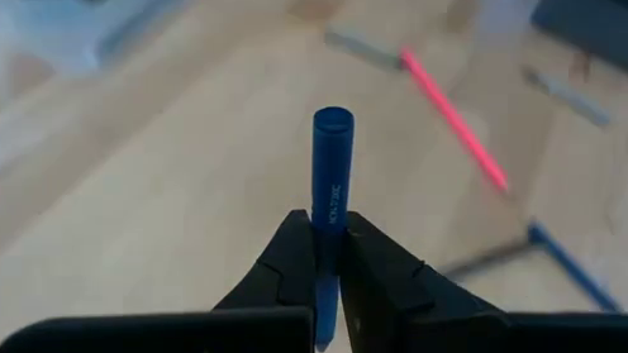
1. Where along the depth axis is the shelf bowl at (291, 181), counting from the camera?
I'd need a view that shows the shelf bowl, and this one doesn't.
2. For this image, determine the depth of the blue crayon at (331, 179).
Around 8.6 centimetres.
